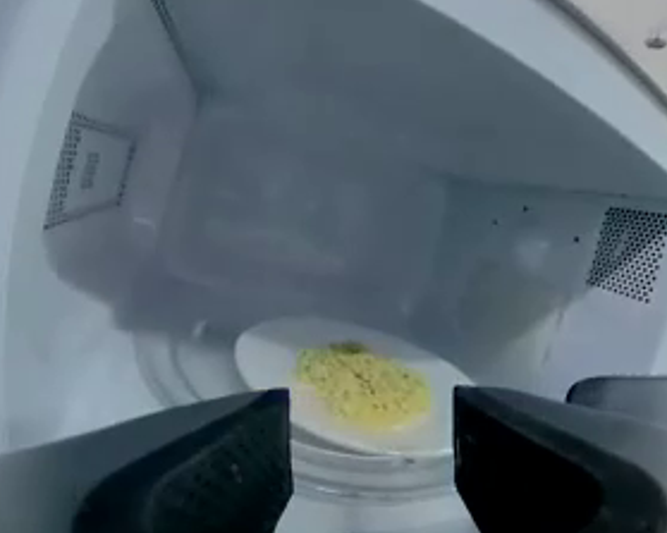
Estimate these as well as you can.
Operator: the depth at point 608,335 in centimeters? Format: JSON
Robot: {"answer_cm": 19}
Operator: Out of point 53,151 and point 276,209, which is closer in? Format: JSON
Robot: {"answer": "point 53,151"}
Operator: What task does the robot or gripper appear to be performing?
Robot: It appears to be placing food into a microwave or taking it out.
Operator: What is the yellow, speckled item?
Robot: A portion of food
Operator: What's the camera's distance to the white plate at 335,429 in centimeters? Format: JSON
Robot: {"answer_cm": 17}
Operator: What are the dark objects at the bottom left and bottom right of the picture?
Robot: The gripper's fingers
